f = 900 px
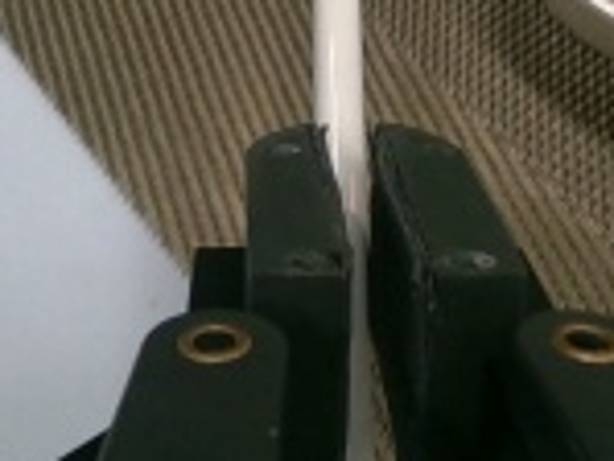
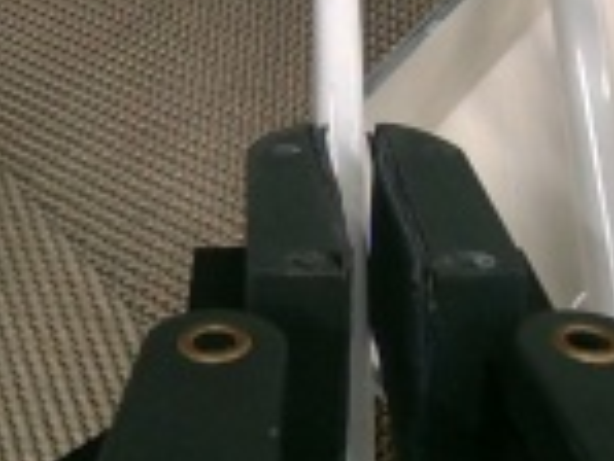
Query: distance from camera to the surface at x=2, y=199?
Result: 0.148 m
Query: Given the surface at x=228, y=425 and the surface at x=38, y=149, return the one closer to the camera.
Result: The surface at x=228, y=425
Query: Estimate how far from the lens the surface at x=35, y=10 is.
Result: 0.162 m
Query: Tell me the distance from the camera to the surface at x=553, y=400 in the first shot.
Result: 0.064 m
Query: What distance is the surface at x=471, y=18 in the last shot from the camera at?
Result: 0.140 m
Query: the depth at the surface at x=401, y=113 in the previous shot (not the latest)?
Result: 0.140 m
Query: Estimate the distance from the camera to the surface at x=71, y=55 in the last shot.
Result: 0.158 m
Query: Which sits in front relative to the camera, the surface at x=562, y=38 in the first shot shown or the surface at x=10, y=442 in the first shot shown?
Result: The surface at x=10, y=442 in the first shot shown
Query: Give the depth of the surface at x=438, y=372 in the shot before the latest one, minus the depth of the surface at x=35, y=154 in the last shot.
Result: -0.076 m
